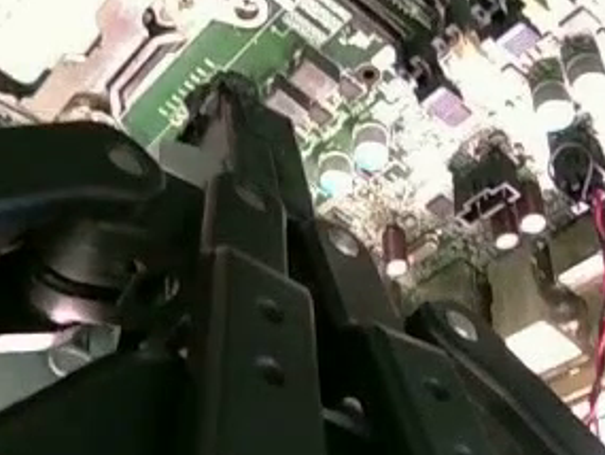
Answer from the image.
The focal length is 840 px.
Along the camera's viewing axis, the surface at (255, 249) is 110 mm out.
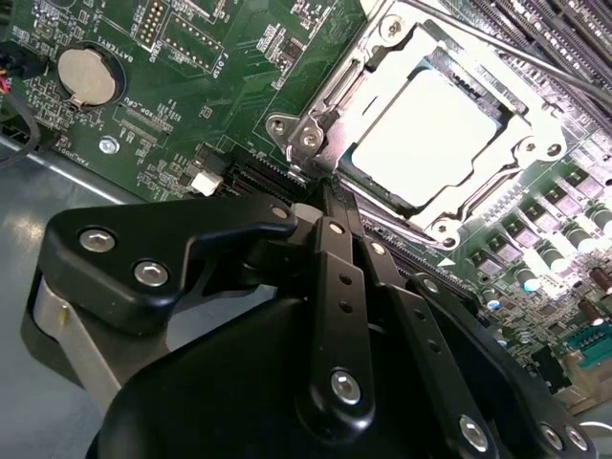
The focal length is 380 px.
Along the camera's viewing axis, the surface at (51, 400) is 248 mm out.
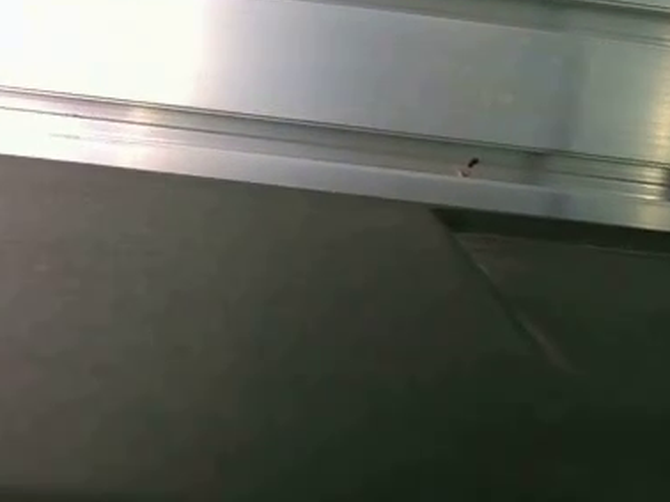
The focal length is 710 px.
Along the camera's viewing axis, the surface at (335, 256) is 161 mm out.
